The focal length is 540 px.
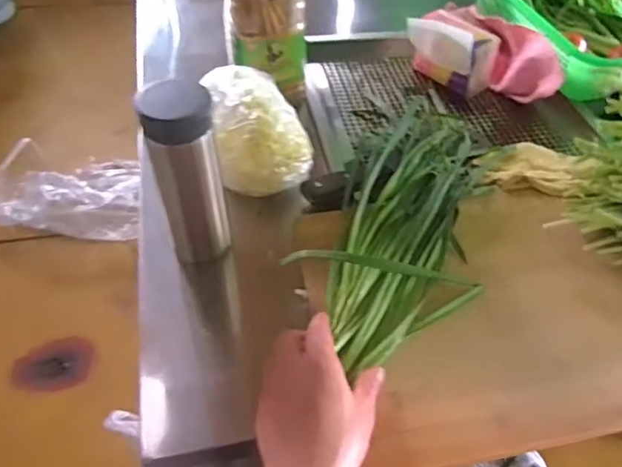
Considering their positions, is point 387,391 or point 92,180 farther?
point 92,180

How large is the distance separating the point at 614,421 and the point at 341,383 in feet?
0.850

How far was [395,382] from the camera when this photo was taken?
481 millimetres

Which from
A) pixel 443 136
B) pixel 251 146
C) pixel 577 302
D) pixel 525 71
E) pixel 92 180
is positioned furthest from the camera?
pixel 92 180

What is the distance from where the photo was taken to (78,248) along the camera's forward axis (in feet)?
4.504

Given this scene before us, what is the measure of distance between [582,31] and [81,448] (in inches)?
53.51

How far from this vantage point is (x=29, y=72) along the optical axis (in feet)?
5.758

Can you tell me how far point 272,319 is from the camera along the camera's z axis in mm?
660

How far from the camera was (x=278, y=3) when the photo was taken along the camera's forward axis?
0.692 m

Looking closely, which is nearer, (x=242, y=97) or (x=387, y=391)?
(x=387, y=391)

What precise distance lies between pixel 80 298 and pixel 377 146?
0.981 m

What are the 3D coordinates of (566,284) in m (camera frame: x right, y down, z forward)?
(0.275, 0.055, 0.555)

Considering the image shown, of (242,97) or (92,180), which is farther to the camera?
(92,180)

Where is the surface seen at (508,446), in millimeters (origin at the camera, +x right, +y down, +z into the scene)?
(170, 183, 448)

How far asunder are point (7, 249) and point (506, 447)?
1.226 meters

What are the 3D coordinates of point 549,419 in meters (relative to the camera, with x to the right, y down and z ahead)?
(0.214, 0.166, 0.464)

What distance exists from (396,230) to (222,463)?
1.021 ft

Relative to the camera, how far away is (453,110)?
834 mm

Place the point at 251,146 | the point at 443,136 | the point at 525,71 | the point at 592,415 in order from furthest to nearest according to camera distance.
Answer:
the point at 525,71
the point at 443,136
the point at 251,146
the point at 592,415

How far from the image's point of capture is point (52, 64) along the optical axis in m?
1.760

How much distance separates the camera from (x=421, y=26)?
0.827 metres

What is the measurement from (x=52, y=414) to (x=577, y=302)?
1.188 m

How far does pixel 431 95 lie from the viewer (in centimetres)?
86.4
